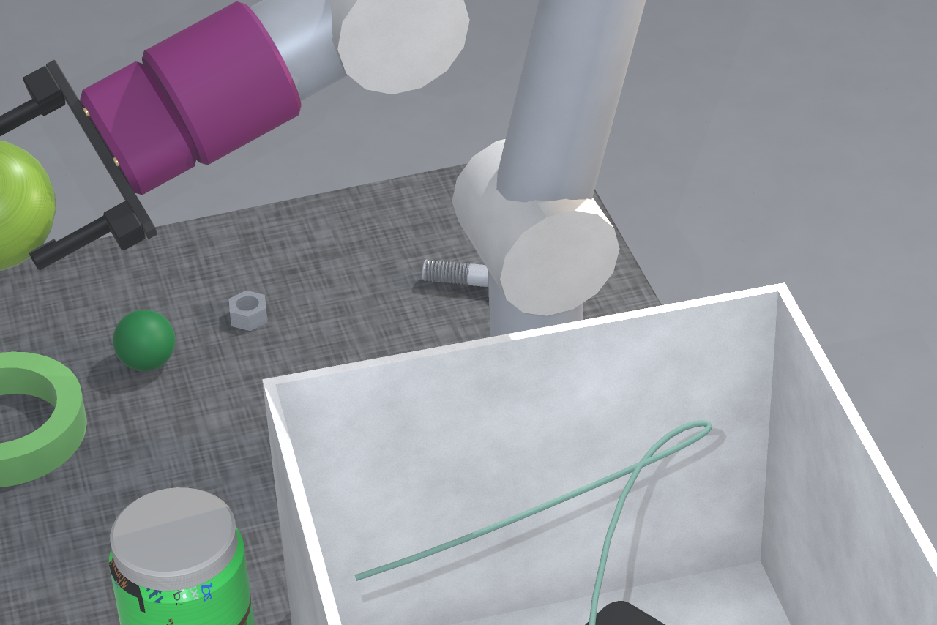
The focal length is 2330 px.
Prompt: What's the front-to-back distance from the jar at [179, 561] to the nut at [248, 310], relative to the camera, in m? Reply in plain English.
Response: The nut at [248, 310] is farther by 0.35 m.

Prompt: Quick one: how much further out is the surface at [419, 346] than the surface at [514, 233], in m? Reply in plain English.
Response: Close to 0.26 m.

Prompt: How much distance separates the camera from the ball at [143, 340], in m? Reply in plain English.
Response: Estimated at 1.58 m.

